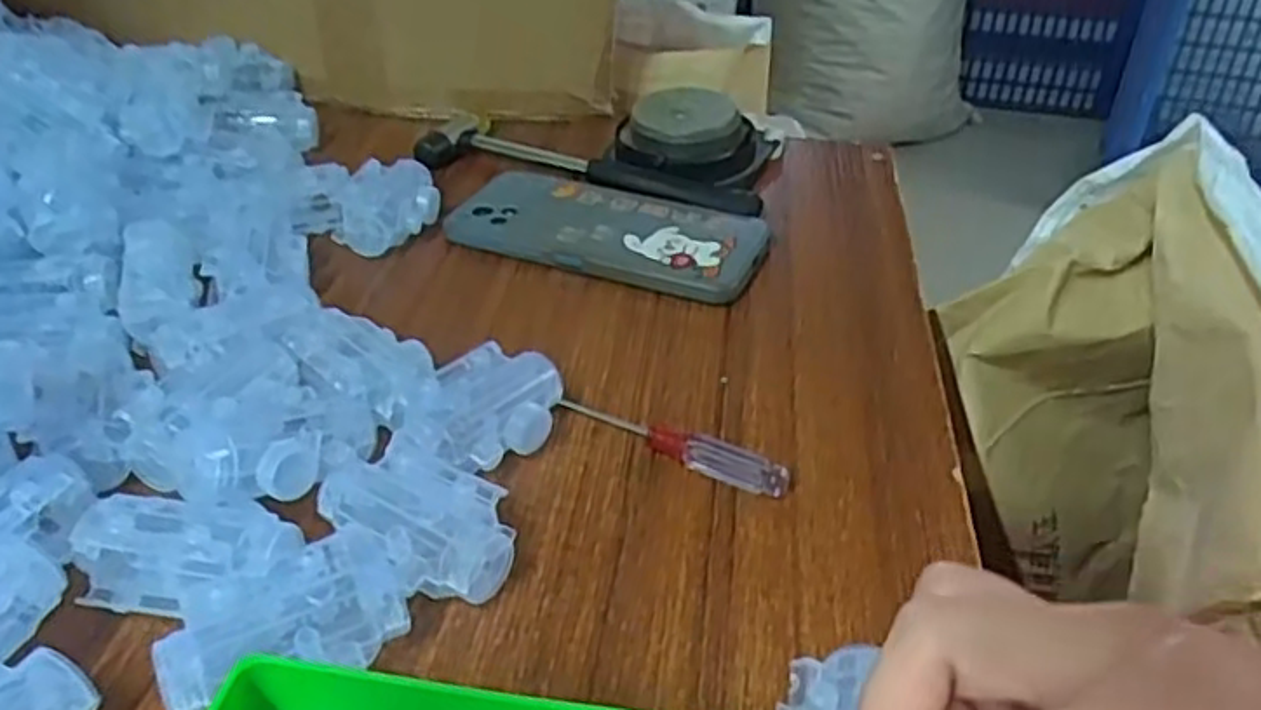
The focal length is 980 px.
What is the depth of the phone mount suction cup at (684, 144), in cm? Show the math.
Opposite edges: (626, 117), (773, 154)
Real size across the line of sight ≈ 9.2 cm
Size in the image = √((773 - 626)² + (154 - 117)²) = 152 px
Depth = focal length · real size / size in the image = 980 · 9.2 / 152 = 59.3 cm
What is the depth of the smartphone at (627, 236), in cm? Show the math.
Opposite edges: (455, 207), (757, 270)
Real size across the line of sight ≈ 16.5 cm
Size in the image = √((757 - 455)² + (270 - 207)²) = 309 px
Depth = focal length · real size / size in the image = 980 · 16.5 / 309 = 52.3 cm
